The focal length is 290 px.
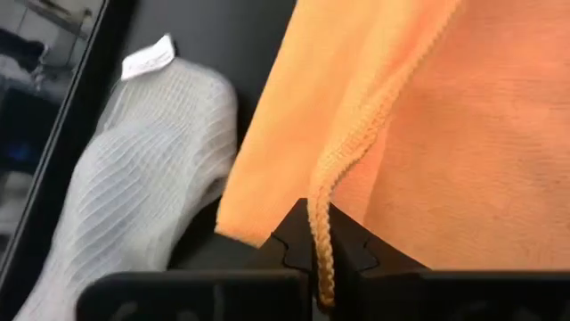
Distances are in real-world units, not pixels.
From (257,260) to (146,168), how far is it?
17.2cm

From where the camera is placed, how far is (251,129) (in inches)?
6.15

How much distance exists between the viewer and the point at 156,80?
24.5 cm

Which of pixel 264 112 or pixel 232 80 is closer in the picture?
pixel 264 112

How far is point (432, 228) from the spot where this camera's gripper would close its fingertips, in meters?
0.049

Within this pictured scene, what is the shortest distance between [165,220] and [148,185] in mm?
40

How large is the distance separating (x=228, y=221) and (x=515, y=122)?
0.129 m

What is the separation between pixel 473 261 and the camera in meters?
0.106

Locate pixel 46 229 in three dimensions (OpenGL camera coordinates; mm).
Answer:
(-235, -65, -278)

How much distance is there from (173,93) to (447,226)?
8.24 inches

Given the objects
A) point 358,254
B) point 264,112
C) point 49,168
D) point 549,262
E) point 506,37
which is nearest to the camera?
point 358,254

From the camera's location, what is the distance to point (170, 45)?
0.817 feet

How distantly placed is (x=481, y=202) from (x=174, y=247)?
17.7cm

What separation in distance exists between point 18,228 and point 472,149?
14.79 inches

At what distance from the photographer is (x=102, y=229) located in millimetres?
190

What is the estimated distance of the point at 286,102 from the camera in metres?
0.155

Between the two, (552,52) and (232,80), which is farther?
(232,80)

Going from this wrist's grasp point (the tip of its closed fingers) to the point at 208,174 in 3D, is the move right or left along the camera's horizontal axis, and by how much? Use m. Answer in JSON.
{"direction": "left", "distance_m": 0.054}

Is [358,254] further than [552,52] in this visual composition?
No

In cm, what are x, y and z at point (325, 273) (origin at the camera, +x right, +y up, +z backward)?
(1.0, -3.0, -7.8)

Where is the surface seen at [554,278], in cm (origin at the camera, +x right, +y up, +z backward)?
(3.3, -1.4, -3.5)

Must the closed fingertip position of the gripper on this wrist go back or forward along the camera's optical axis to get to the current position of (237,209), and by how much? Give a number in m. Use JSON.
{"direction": "forward", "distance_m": 0.033}

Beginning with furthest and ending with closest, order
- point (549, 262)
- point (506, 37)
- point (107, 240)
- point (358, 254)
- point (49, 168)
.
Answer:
point (49, 168), point (107, 240), point (506, 37), point (549, 262), point (358, 254)

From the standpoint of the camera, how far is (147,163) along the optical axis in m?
0.206

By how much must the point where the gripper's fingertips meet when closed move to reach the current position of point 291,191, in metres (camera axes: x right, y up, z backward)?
(-0.008, 0.005, -0.032)

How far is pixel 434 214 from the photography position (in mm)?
115

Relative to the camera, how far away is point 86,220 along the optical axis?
188 mm
